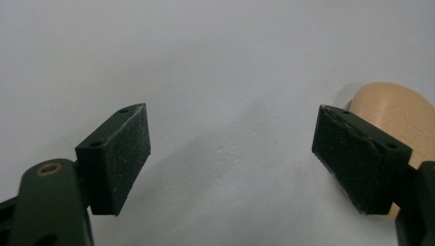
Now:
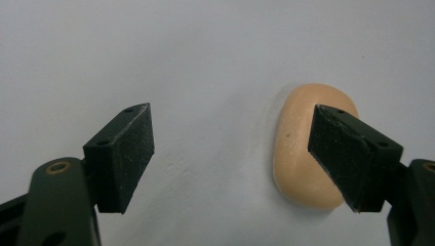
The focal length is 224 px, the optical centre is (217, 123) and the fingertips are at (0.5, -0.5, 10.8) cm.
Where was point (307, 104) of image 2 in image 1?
[378, 102]
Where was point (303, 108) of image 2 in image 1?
[374, 106]
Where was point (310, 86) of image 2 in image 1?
[378, 85]
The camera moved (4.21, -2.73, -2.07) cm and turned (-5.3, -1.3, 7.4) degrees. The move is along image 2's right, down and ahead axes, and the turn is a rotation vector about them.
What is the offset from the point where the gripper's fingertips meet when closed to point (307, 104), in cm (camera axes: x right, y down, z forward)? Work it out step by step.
In image 1: (378, 102)
Lens distortion: small
Without the rotation = (378, 102) rotated by (5.3, 1.3, -7.4) degrees = (383, 59)
Shift in x = 383 - 307 = 76 px
Pixels from centre = 383 - 217 = 166 px
Depth = (focal length * move right - pixels from centre * move ahead) / shift = (224 * 4.21 - 166 * (-2.07)) / 76 = (943.04 - (-343.62)) / 76 = 1286.66 / 76 = 16.9 cm
Right of the camera = (x - centre x) * depth / focal length = (307 - 217) * 16.9 / 224 = 6.8 cm
Down from the camera = (y - centre y) * depth / focal length = (104 - 123) * 16.9 / 224 = -1.4 cm
From the fingertips = (right, down, depth) - fingertips = (6.8, -1.4, 16.9) - (0.5, -0.5, 10.8) = (6.3, -0.9, 6.1) cm
Between the fingers? no
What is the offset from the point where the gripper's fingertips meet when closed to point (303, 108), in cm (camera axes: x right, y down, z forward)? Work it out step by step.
In image 1: (374, 106)
Lens distortion: small
Without the rotation = (374, 106) rotated by (5.3, 1.3, -7.4) degrees = (379, 63)
Shift in x = 379 - 303 = 76 px
Pixels from centre = 379 - 217 = 162 px
Depth = (focal length * move right - pixels from centre * move ahead) / shift = (224 * 4.21 - 162 * (-2.07)) / 76 = (943.04 - (-335.34)) / 76 = 1278.38 / 76 = 16.8 cm
Right of the camera = (x - centre x) * depth / focal length = (303 - 217) * 16.8 / 224 = 6.5 cm
Down from the camera = (y - centre y) * depth / focal length = (108 - 123) * 16.8 / 224 = -1.1 cm
From the fingertips = (right, down, depth) - fingertips = (6.5, -1.1, 16.8) - (0.5, -0.5, 10.8) = (6.0, -0.6, 6.0) cm
Between the fingers? no
